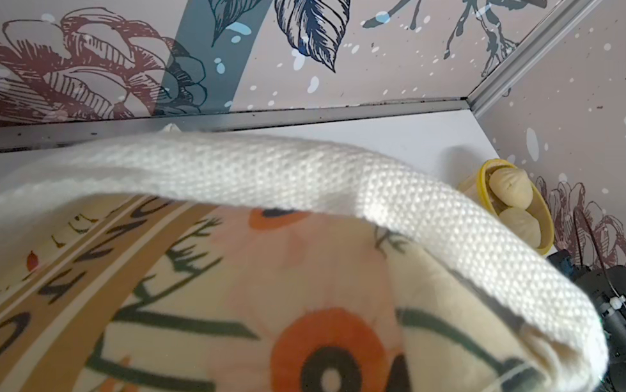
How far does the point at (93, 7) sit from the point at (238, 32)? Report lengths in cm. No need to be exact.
13
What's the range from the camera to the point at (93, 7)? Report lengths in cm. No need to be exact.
40
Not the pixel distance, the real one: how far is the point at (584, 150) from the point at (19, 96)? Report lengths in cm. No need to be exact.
83
